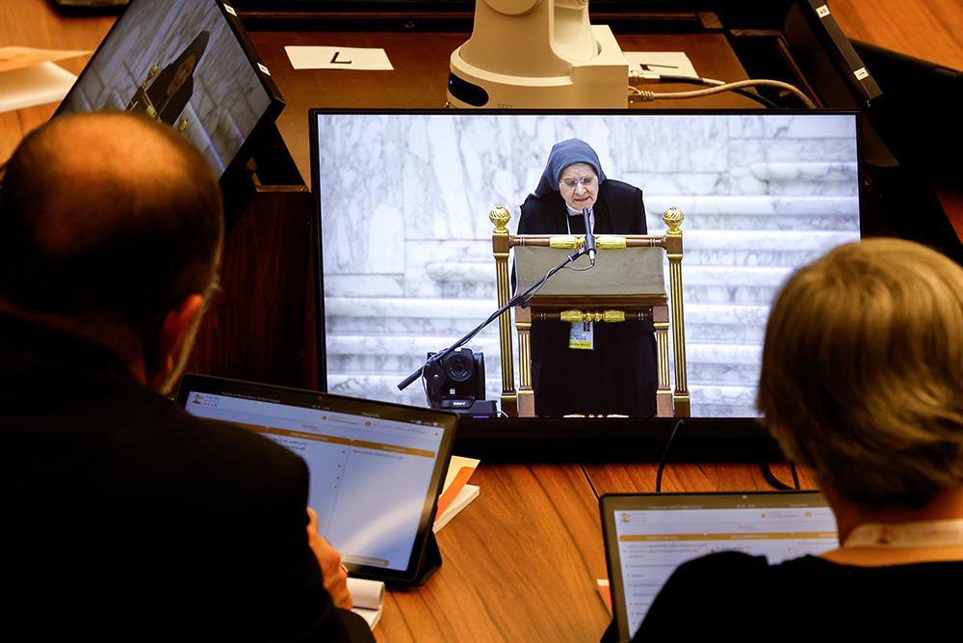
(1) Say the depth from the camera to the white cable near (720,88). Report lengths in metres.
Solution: ~1.65 metres.
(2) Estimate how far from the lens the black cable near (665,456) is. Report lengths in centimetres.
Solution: ~133 centimetres.
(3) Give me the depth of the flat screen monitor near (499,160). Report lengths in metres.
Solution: ~1.43 metres.
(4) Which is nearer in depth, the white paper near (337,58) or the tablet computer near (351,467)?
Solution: The tablet computer.
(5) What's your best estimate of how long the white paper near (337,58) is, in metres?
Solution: ~0.13 metres.
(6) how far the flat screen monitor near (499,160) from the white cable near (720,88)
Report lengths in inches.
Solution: ~14 inches.
